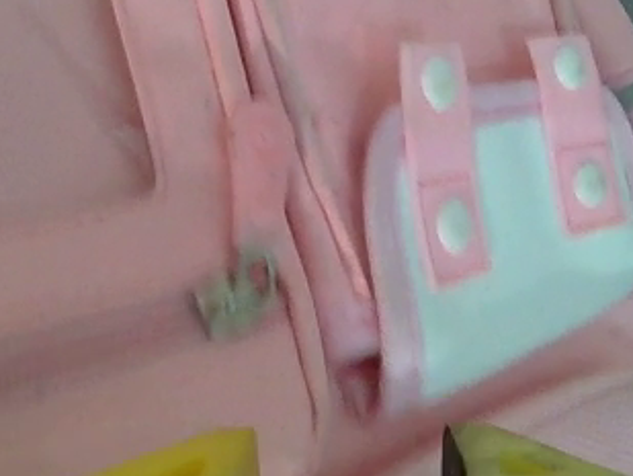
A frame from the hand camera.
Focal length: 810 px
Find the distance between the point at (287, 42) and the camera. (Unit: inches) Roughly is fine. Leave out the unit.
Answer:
7
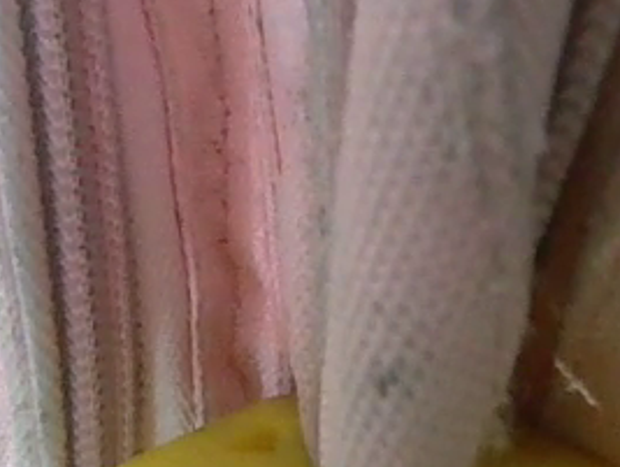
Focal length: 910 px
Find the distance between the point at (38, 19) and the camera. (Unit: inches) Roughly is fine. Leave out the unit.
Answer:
3
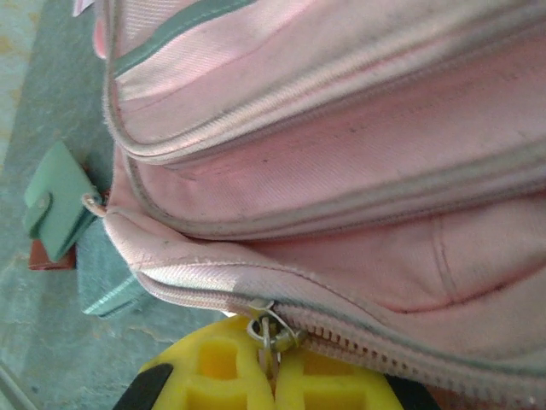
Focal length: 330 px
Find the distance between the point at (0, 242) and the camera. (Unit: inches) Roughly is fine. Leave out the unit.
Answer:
18
